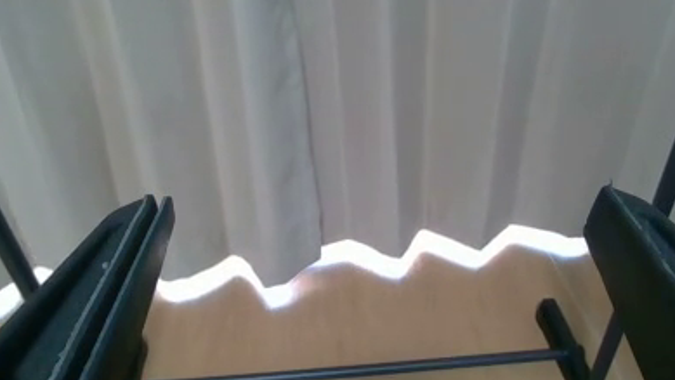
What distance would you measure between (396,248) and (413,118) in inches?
10.86

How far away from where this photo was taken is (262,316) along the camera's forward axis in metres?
1.07

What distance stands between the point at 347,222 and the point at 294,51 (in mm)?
374

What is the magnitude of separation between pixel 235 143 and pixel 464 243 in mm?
505

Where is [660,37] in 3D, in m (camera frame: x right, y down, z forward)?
(0.520, -0.246, 0.943)

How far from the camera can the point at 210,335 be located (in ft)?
3.40

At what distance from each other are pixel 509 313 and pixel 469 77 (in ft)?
1.44

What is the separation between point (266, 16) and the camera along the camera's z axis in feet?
2.80

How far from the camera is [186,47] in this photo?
0.91 metres

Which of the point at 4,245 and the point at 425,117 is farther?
the point at 425,117

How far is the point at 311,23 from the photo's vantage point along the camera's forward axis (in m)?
0.91

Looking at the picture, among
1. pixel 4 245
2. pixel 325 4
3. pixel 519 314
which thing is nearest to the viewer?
pixel 4 245

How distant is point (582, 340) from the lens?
991 mm

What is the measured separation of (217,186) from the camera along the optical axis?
3.495 ft

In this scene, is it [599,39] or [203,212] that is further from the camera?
[203,212]

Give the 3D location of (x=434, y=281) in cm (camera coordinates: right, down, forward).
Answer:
(19.0, 18.3, 113.2)

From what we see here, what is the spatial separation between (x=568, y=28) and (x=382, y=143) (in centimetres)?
34.8

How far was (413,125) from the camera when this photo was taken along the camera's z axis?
3.334 feet

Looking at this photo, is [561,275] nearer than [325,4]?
No

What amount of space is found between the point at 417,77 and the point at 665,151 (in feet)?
1.65

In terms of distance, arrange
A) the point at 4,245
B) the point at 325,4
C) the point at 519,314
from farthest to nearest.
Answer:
the point at 519,314 → the point at 325,4 → the point at 4,245

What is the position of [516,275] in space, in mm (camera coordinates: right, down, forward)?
(356, 170, 1140)

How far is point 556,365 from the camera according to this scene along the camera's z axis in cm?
94.4
